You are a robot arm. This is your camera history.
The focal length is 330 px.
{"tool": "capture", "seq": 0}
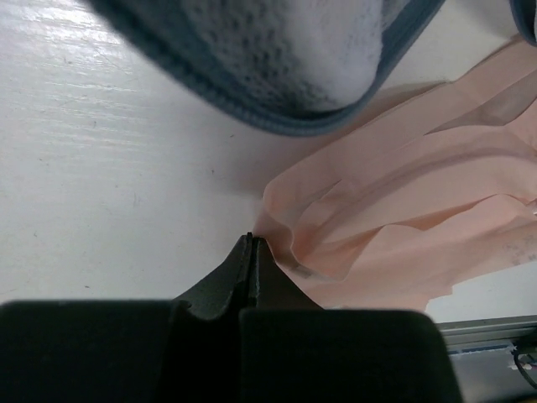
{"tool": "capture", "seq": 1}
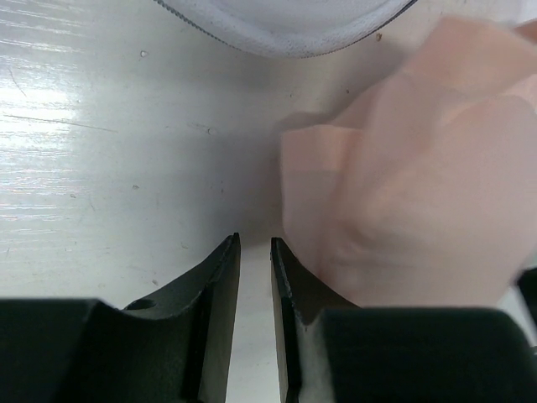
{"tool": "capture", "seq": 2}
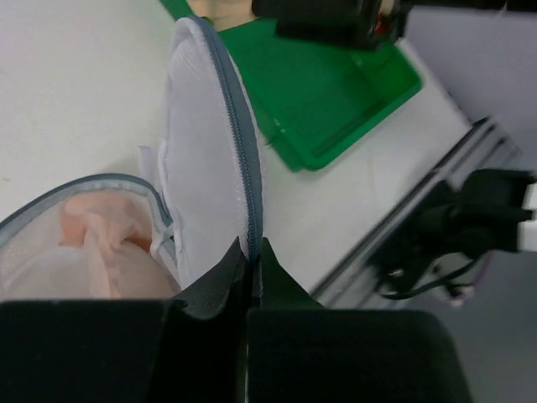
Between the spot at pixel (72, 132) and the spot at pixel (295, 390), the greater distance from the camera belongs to the spot at pixel (72, 132).
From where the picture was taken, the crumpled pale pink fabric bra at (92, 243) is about 288mm away.
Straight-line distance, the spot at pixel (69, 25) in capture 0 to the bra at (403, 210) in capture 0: 156mm.
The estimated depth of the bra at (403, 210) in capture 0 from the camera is 164mm.
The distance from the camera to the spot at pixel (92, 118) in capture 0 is 125mm.
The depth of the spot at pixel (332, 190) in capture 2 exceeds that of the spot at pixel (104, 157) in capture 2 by 91mm.
